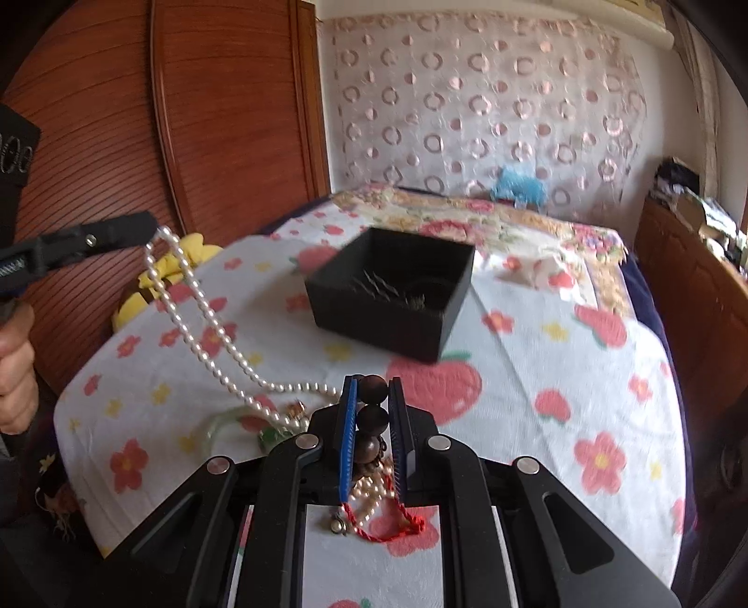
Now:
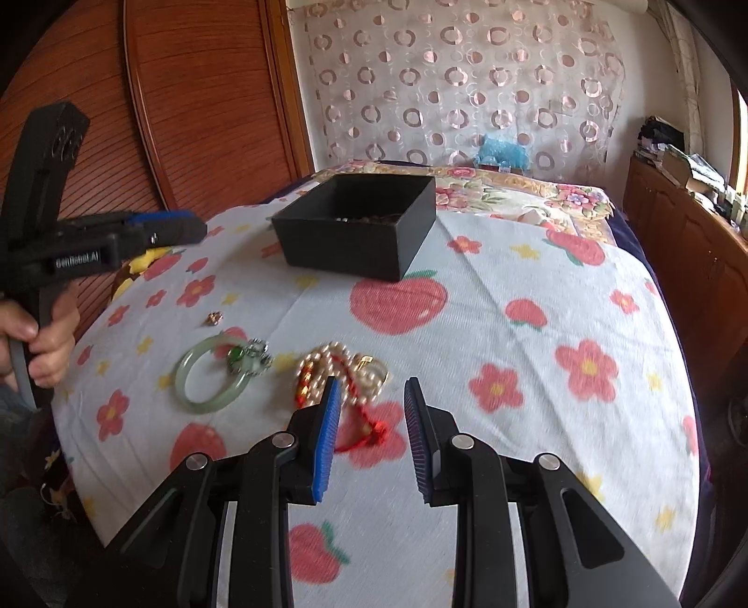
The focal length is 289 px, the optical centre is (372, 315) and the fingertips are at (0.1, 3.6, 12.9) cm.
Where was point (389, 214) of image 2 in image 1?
[428, 289]
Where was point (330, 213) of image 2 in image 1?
[364, 275]
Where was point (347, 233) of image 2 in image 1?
[389, 313]
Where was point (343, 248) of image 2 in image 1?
[380, 326]
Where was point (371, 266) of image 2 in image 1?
[409, 347]
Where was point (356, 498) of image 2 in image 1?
[392, 581]
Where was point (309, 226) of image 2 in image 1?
[349, 299]
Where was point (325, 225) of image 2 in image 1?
[367, 302]
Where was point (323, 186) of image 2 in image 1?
[358, 246]
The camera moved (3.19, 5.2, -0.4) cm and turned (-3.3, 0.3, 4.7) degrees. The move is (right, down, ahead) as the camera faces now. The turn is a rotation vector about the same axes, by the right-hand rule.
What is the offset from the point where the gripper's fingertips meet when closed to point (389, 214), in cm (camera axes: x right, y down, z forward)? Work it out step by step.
In image 1: (428, 289)
Lens distortion: too large to triangulate
Depth by eye ≈ 32.4 cm
Right of the camera ≈ 1.9 cm
Down from the camera ≈ -11.8 cm
From the fingertips = (right, down, depth) - fingertips = (1.9, -11.8, 32.4) - (0.1, 3.6, 12.9) = (1.8, -15.4, 19.5) cm
Would the fingertips close on that exact spot? no
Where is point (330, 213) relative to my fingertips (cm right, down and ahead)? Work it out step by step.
In image 1: (364, 275)
Lens distortion: too large to triangulate
Depth by eye ≈ 33.3 cm
Right of the camera ≈ -5.1 cm
Down from the camera ≈ -12.3 cm
From the fingertips = (right, down, depth) - fingertips = (-5.1, -12.3, 33.3) - (0.1, 3.6, 12.9) = (-5.2, -15.9, 20.4) cm
Would the fingertips close on that exact spot? no
